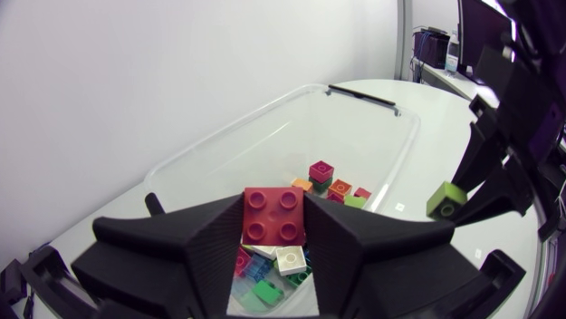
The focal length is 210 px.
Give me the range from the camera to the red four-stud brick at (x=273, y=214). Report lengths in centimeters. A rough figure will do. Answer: 10 cm
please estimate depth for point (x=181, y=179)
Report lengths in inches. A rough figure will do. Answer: 8 in
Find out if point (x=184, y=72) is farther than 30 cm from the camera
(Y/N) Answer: Y
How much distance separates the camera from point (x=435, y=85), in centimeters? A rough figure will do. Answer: 97 cm
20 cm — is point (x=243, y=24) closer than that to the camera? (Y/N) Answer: N
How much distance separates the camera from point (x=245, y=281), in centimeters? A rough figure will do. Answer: 25 cm
